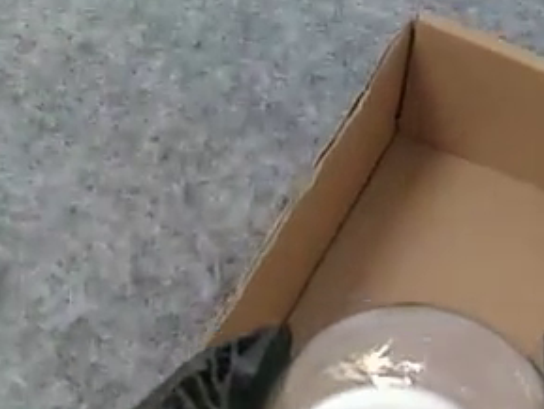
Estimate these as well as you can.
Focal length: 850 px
Please report the distance between the lens and pixel [29, 223]. In inches, please. Leave out the unit. 10.0
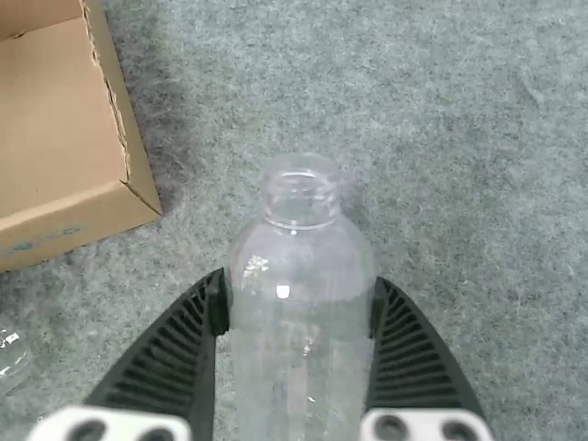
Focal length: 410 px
Please report the distance between the lens and pixel [481, 368]. In inches, please. Leave out the unit. 8.3
